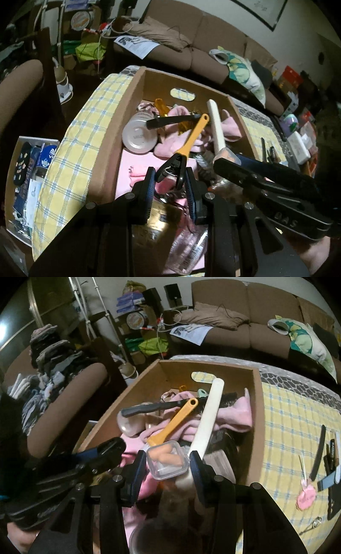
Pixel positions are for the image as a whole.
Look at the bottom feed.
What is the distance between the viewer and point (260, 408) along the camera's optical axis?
0.139 m

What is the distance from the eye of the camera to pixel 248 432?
0.494 feet

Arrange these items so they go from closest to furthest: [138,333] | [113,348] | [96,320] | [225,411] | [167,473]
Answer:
[167,473] < [225,411] < [96,320] < [113,348] < [138,333]

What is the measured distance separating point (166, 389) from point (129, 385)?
117mm

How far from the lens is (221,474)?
12.8 cm

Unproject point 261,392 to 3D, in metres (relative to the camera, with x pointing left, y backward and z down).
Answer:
(-0.139, -0.155, -0.037)

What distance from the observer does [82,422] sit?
648 mm

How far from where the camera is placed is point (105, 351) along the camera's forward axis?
69.8 cm

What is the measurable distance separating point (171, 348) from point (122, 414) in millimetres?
1062

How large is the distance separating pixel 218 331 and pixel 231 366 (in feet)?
2.368

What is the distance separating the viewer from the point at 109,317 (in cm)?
78.6

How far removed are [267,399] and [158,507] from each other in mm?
324

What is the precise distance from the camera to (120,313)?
116.9 cm

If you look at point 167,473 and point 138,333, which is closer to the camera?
point 167,473

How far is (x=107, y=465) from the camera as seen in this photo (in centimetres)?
12.1

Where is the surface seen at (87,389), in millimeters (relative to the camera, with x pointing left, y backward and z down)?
(465, -648, -167)

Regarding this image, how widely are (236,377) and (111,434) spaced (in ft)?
0.861

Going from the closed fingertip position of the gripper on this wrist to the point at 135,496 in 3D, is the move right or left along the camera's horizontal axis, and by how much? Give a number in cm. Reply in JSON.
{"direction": "left", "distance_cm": 2.1}

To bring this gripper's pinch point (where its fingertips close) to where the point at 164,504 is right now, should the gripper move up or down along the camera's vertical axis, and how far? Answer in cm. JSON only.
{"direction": "down", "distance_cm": 5.4}

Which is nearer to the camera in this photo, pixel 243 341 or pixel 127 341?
pixel 243 341

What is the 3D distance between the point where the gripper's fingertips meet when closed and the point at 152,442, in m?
0.059

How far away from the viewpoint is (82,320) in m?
0.620

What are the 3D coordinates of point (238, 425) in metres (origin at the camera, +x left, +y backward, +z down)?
(-0.097, -0.158, 0.010)

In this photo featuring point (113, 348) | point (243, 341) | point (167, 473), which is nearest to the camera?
point (167, 473)

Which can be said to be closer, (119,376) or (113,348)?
(119,376)

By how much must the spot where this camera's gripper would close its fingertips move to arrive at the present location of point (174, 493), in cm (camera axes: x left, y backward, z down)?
(-0.6, 0.6, 4.4)

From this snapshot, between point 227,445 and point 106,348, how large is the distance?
0.875 metres
